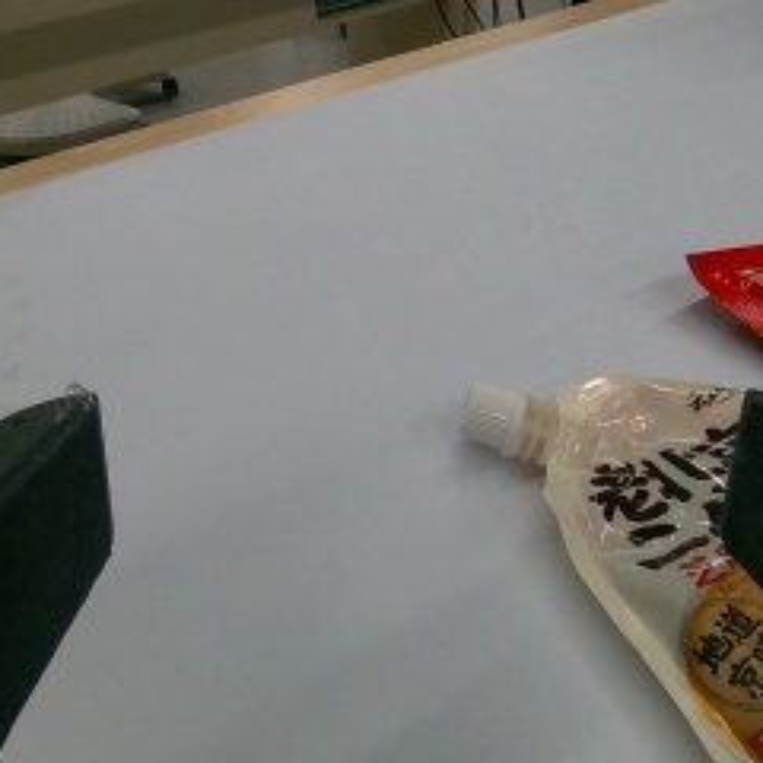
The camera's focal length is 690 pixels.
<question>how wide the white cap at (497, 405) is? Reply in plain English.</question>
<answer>0.6 inches</answer>
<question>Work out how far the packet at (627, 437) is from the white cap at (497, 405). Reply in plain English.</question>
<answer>Close to 1.7 inches.</answer>
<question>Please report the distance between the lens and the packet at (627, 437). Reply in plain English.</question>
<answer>Roughly 8.2 inches from the viewpoint.</answer>
